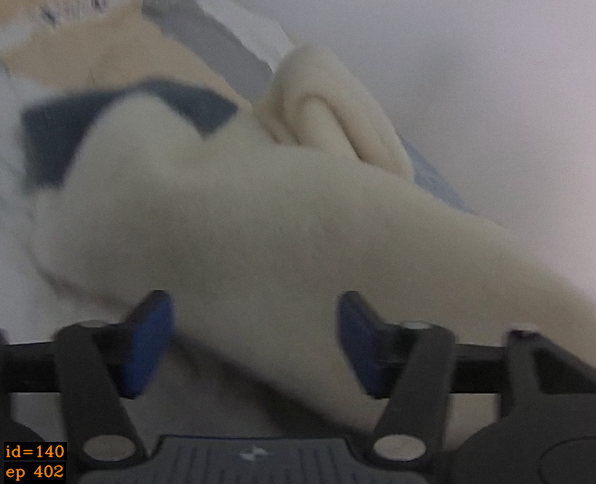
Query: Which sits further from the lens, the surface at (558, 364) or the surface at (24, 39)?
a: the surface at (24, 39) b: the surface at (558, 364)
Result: a: the surface at (24, 39)
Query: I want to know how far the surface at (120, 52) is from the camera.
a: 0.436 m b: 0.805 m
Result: a: 0.436 m
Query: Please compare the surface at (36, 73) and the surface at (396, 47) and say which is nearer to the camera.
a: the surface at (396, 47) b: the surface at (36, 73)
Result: b: the surface at (36, 73)
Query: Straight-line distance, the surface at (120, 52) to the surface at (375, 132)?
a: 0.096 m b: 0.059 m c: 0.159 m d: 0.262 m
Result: d: 0.262 m
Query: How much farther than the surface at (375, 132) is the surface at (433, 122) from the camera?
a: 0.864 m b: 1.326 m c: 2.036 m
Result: a: 0.864 m
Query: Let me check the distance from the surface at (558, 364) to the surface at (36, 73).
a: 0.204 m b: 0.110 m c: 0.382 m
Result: c: 0.382 m
